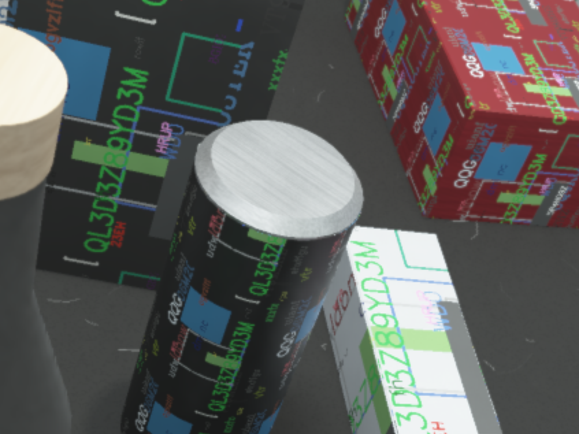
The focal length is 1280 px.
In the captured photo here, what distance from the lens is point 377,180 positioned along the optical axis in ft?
2.044

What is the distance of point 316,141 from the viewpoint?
40.2 centimetres

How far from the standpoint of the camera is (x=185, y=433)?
42.9 cm

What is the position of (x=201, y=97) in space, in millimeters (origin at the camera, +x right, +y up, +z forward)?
(-31, 43, 461)

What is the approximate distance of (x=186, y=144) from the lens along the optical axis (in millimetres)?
475

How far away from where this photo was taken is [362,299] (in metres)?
0.502

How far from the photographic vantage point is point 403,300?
0.507 metres

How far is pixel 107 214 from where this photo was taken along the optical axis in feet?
1.630

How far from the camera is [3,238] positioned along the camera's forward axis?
23.3cm

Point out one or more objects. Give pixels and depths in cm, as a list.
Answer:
- box (148, 45): 44.7 cm
- can (237, 301): 38.8 cm
